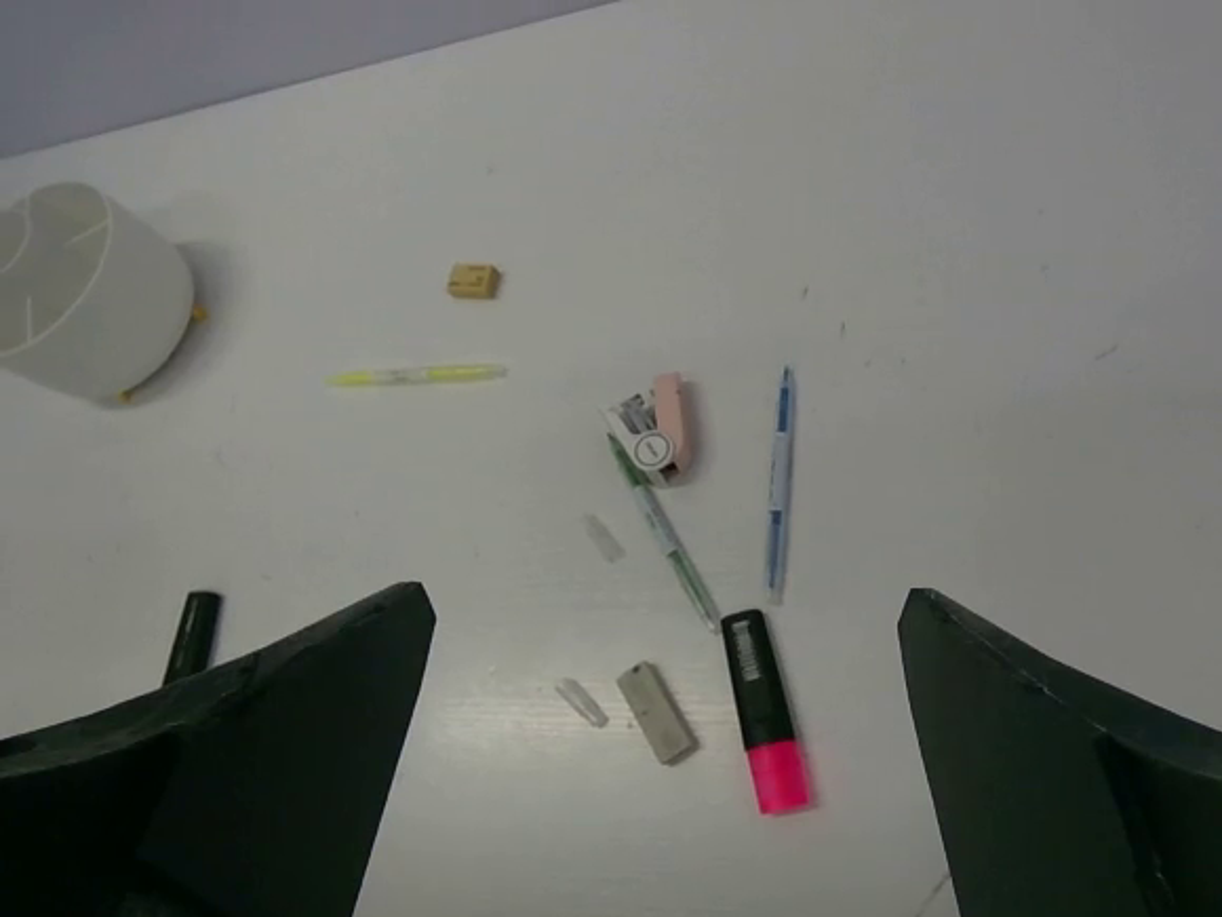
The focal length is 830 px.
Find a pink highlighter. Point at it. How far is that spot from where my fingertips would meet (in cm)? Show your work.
Where the fingertips would meet: at (660, 606), depth ≈ 14.9 cm
Pink highlighter: at (763, 709), depth ≈ 43.1 cm
Forward = object depth − fingertip depth = 43.1 − 14.9 = 28.2 cm
Right of the fingertips ≈ 4.3 cm
Down from the fingertips ≈ 9.0 cm
Total distance = √(forward² + right² + down²) = √(28.2² + 4.3² + 9.0²) = 29.9 cm
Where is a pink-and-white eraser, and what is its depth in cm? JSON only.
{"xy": [656, 428], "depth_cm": 49.4}
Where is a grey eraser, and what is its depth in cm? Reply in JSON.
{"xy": [658, 711], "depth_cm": 45.2}
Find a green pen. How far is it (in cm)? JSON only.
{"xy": [675, 544], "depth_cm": 48.6}
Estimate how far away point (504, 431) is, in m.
0.549
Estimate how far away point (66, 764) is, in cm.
7.0
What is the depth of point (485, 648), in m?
0.502
